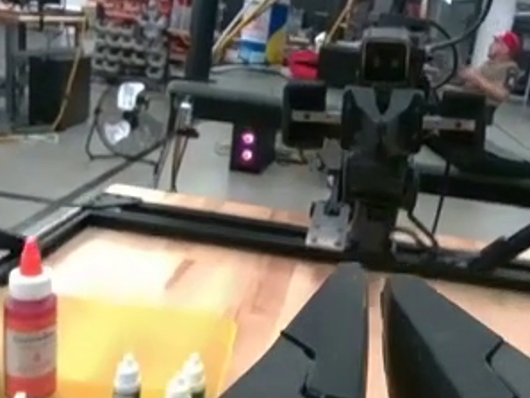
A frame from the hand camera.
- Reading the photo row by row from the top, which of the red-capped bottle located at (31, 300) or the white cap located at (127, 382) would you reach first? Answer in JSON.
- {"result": "the red-capped bottle"}
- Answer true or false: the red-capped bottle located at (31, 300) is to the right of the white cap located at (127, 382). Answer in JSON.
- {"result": "false"}
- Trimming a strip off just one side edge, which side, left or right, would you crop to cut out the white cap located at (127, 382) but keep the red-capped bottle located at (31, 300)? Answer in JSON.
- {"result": "right"}
